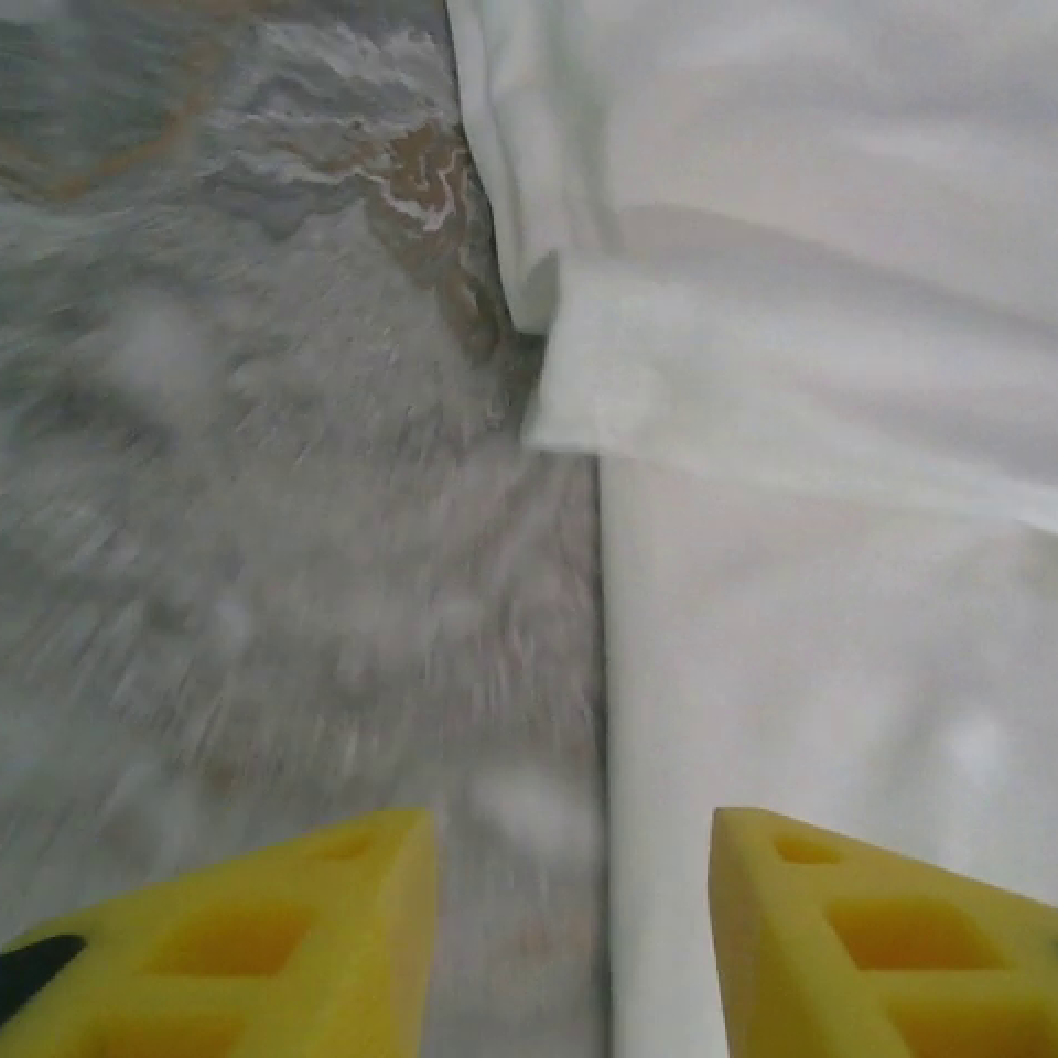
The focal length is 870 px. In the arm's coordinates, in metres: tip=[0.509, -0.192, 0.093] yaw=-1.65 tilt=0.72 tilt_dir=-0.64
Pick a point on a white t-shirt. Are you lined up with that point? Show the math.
White t-shirt: pixel (902, 441)
Spot straight below the gripper: (407, 773)
Error right in the picture ~ 0.110 m
Error up in the picture ~ 0.070 m
Picture right, in the arm's axes = (cos(yaw), sin(yaw)) = (cos(-1.65), sin(-1.65)) = (-0.079, -0.997)
Picture up, in the arm's axes = (-sin(yaw), cos(yaw)) = (0.997, -0.079)
Move = error right * picture right + error up * picture up = 0.110 * (-0.079, -0.997) + 0.070 * (0.997, -0.079) = (0.061, -0.115) m
Target = tip + move = (0.509, -0.192) + (0.061, -0.115) = (0.570, -0.307) m
Length of the move = sqrt(0.061**2 + (-0.115)**2) = 0.130 m
Lined up (within 0.02 m)? 0.130 >= 0.02, so no
